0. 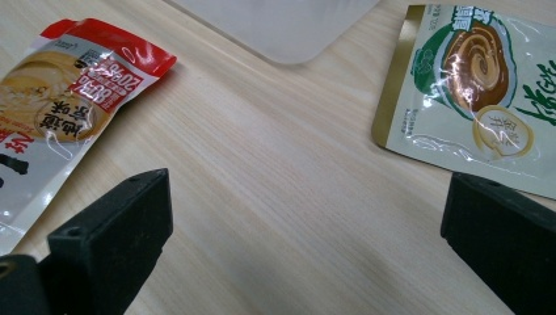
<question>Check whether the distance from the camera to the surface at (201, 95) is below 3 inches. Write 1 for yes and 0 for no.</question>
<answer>0</answer>
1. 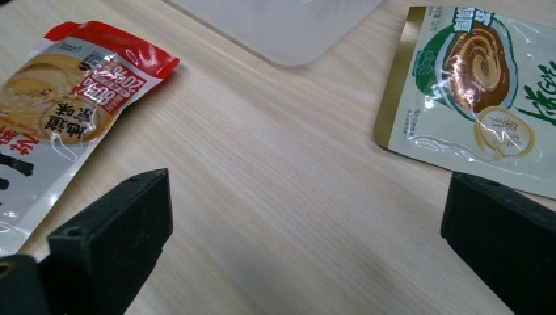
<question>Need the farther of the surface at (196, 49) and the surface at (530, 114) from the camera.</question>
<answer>The surface at (196, 49).</answer>
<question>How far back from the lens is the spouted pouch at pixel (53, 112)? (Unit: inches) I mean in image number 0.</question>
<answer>About 5.4 inches.</answer>
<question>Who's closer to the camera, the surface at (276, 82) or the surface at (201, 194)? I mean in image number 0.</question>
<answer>The surface at (201, 194).</answer>
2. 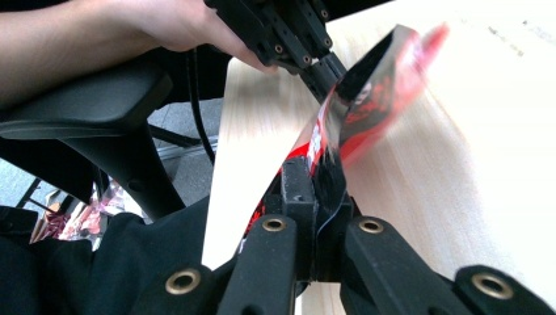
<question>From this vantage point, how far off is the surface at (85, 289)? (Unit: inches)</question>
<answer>About 9.5 inches.</answer>
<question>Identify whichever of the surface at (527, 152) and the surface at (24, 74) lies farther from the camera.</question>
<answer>The surface at (24, 74).</answer>
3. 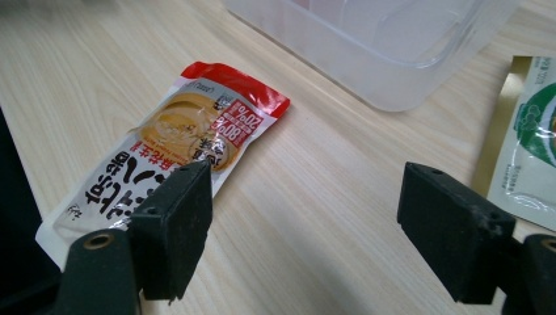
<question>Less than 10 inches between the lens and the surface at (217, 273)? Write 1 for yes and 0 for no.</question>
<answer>1</answer>
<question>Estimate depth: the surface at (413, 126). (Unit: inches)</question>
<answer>About 7.4 inches.</answer>
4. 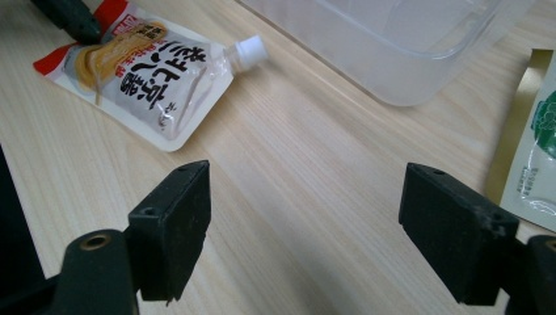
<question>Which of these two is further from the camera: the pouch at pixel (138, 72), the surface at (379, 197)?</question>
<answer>The pouch at pixel (138, 72).</answer>
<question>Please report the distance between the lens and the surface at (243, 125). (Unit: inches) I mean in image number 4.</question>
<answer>About 7.4 inches.</answer>
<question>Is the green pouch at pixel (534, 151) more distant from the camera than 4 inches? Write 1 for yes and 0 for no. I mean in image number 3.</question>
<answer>1</answer>
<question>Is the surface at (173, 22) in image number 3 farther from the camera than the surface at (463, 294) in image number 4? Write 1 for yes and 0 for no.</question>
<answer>1</answer>
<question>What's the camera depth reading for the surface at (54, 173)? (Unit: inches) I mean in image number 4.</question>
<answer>About 7.1 inches.</answer>
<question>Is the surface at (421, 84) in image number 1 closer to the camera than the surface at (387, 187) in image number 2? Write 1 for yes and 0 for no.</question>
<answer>1</answer>
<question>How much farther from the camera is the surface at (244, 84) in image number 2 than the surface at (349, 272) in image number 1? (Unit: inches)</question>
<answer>7.9 inches.</answer>
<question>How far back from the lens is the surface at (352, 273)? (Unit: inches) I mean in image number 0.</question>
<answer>About 4.7 inches.</answer>
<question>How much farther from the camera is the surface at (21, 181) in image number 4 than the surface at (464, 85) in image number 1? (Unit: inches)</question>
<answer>0.9 inches.</answer>
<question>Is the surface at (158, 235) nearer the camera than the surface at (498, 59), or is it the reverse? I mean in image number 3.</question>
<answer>The surface at (158, 235).</answer>
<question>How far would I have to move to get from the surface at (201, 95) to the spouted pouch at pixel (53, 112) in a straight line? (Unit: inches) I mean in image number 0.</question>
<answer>About 2.9 inches.</answer>
